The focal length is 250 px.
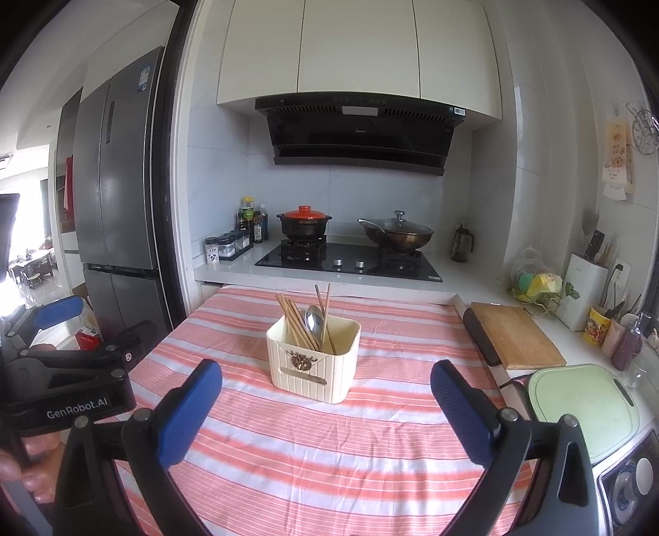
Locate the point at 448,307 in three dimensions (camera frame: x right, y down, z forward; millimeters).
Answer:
(445, 82, 834)

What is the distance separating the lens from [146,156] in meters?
0.73

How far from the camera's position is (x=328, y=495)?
278 millimetres

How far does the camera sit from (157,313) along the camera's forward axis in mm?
1008

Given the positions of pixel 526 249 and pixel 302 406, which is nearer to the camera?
pixel 302 406

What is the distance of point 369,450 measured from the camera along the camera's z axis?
0.36 metres

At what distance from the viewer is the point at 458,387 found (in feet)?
0.29

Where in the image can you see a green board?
(580, 403)

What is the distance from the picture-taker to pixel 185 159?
0.76m

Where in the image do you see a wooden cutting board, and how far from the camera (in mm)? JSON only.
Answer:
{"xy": [514, 333], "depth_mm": 539}

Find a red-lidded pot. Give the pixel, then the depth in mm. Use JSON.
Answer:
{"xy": [304, 221], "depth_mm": 1057}

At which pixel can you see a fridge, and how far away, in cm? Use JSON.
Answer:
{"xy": [119, 206], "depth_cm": 83.7}

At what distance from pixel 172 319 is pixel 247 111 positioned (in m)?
1.09

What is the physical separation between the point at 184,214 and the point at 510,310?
1.21 meters

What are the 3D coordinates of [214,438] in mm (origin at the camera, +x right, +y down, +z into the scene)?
(-194, 269, 355)

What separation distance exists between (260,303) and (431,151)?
1.04m

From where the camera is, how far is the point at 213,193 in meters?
1.03

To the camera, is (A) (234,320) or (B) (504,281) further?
(B) (504,281)

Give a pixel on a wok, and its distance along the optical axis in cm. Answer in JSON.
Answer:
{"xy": [396, 235], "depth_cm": 96.4}

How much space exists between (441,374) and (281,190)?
4.616 ft

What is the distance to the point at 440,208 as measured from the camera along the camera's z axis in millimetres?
1254

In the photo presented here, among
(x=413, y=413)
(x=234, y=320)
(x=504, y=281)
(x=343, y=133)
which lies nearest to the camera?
(x=413, y=413)
